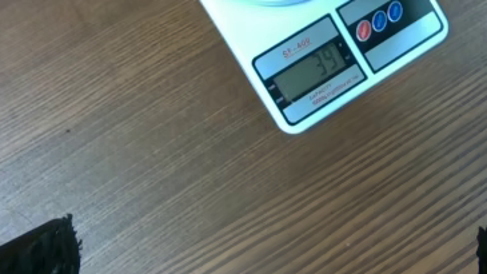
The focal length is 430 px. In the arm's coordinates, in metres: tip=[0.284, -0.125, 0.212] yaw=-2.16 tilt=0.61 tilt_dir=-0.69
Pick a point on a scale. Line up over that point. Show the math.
Scale: pixel (322, 36)
Going straight down, the gripper lands at: (264, 184)
Offset right in the image ~ 0.039 m
Offset up in the image ~ 0.105 m
Image right, in the arm's axes = (cos(yaw), sin(yaw)) = (cos(-2.16), sin(-2.16)) = (-0.556, -0.831)
Image up, in the arm's axes = (-sin(yaw), cos(yaw)) = (0.831, -0.556)
Move = offset right * image right + offset up * image up = 0.039 * (-0.556, -0.831) + 0.105 * (0.831, -0.556) = (0.066, -0.091) m
New position = tip + move = (0.284, -0.125) + (0.066, -0.091) = (0.350, -0.216) m
Distance to move = sqrt(0.066**2 + (-0.091)**2) = 0.112 m
Lined up before the move (within 0.02 m)? 0.112 >= 0.02, so no
